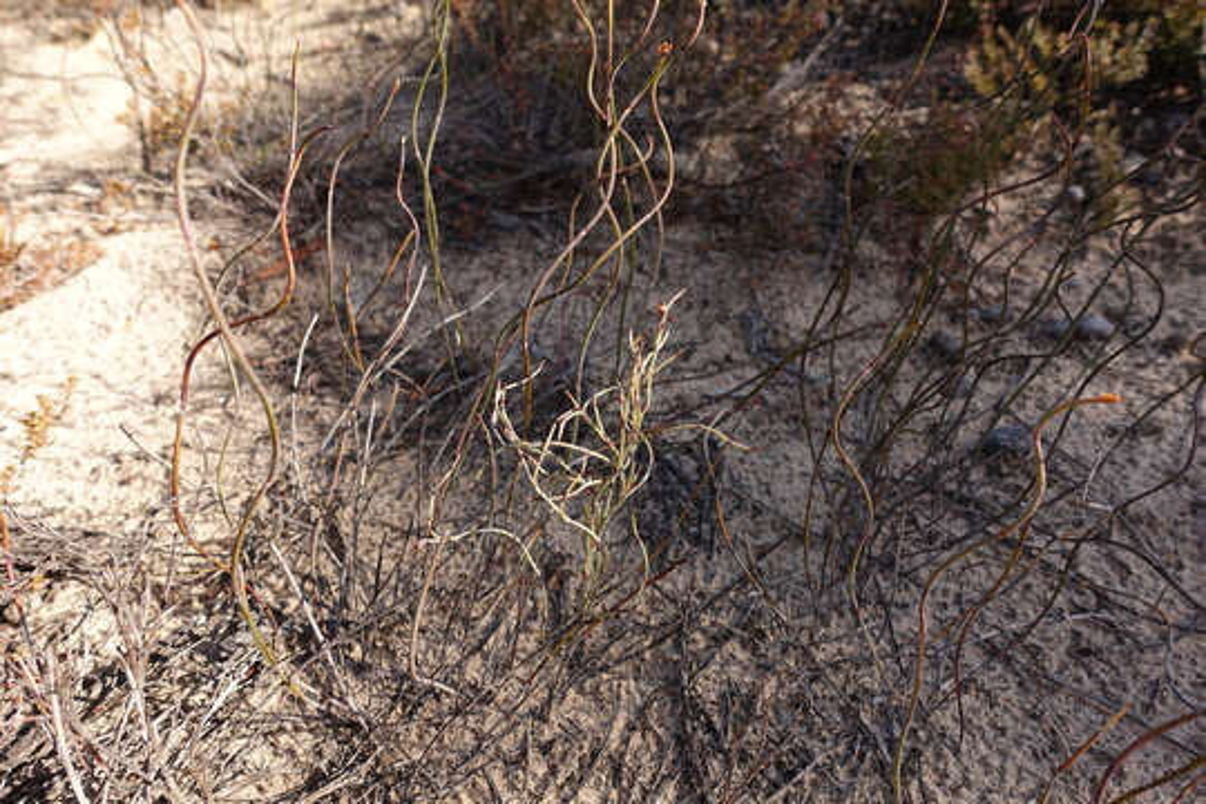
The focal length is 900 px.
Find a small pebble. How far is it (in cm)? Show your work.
Location: (1082, 329)
Edge pixels: (1041, 329), (1115, 327)
Apparent size = √((1115 − 1041)² + (329 − 327)²) = 74 px
Actual size ≈ 4.2 cm
Distance = focal length × actual size ÷ apparent size = 900 × 4.2 ÷ 74 = 51.1 cm
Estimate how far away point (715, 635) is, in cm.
38.9
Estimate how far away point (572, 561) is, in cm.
41.2
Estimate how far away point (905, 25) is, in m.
0.692
